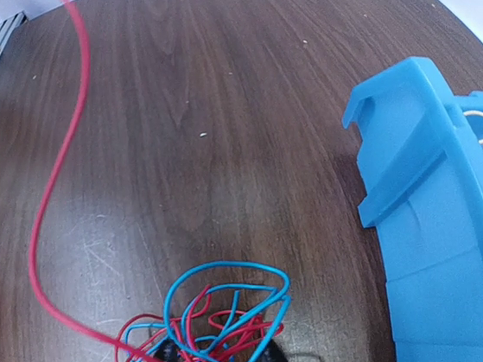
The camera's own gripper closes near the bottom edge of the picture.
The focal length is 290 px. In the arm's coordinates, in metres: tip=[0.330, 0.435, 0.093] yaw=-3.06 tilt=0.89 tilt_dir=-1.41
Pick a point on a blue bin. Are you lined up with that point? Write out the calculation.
Blue bin: pixel (420, 155)
Where the gripper would land if lowered vertically: (229, 345)
Offset right in the picture ≈ 0.091 m
Offset up in the picture ≈ 0.068 m
Picture right, in the arm's axes = (cos(yaw), sin(yaw)) = (cos(-3.06), sin(-3.06)) = (-0.997, -0.082)
Picture up, in the arm's axes = (-sin(yaw), cos(yaw)) = (0.082, -0.997)
Move = offset right * picture right + offset up * picture up = 0.091 * (-0.997, -0.082) + 0.068 * (0.082, -0.997) = (-0.085, -0.075) m
New position = tip + move = (0.330, 0.435) + (-0.085, -0.075) = (0.245, 0.360) m
Length of the move = sqrt((-0.085)^2 + (-0.075)^2) = 0.113 m
Lined up (within 0.02 m)? 0.113 >= 0.02, so no
